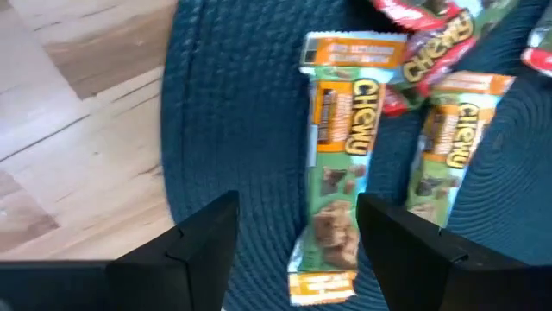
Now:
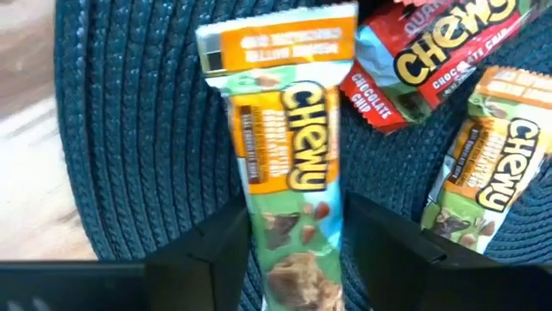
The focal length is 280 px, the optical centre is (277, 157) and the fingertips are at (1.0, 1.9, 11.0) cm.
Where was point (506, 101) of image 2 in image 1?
[455, 92]
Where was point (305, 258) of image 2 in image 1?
[344, 205]
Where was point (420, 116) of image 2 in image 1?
[416, 103]
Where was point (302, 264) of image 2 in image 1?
[340, 210]
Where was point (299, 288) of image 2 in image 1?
[333, 230]
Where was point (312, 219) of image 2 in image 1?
[354, 176]
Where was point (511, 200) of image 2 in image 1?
[467, 160]
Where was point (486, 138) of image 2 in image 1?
[445, 119]
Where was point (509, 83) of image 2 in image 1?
[456, 80]
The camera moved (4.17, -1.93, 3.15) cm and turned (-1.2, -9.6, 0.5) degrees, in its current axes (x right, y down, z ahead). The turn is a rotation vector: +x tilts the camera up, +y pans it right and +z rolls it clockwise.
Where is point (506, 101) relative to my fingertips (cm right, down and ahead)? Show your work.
Same point in image 1: (455, 92)
Lens distortion: small
With the camera's turn undone = (455, 92) rotated by (1.2, 9.6, -0.5) degrees = (530, 74)
Shift in y = 74 - 101 = -27 px
Pixels from centre = 74 - 157 = -83 px
Depth = (focal length * move down - pixels from centre * move ahead) / shift = (280 * (-1.93) - (-83) * 3.15) / (-27) = (-540.4 - (-261.45)) / (-27) = -278.95 / (-27) = 10.3 cm
Right of the camera = (x - centre x) * depth / focal length = (506 - 277) * 10.3 / 280 = 8.4 cm
Down from the camera = (y - centre y) * depth / focal length = (101 - 157) * 10.3 / 280 = -2.1 cm
Offset = (right, down, depth) - fingertips = (8.4, -2.1, 10.3) - (1.0, 1.9, 11.0) = (7.4, -4.0, -0.7) cm
Between the fingers? no
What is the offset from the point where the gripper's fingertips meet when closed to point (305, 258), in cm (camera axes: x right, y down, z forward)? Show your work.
Same point in image 1: (344, 205)
Lens distortion: small
With the camera's turn undone = (344, 205) rotated by (1.2, 9.6, -0.5) degrees = (396, 201)
Shift in x = 396 - 305 = 91 px
Pixels from centre = 396 - 277 = 119 px
Depth = (focal length * move right - pixels from centre * move ahead) / shift = (280 * 4.17 - 119 * 3.15) / 91 = (1167.6 - 374.85) / 91 = 792.75 / 91 = 8.7 cm
Right of the camera = (x - centre x) * depth / focal length = (305 - 277) * 8.7 / 280 = 0.9 cm
Down from the camera = (y - centre y) * depth / focal length = (258 - 157) * 8.7 / 280 = 3.1 cm
Offset = (right, down, depth) - fingertips = (0.9, 3.1, 8.7) - (1.0, 1.9, 11.0) = (-0.1, 1.2, -2.3) cm
Between the fingers? maybe
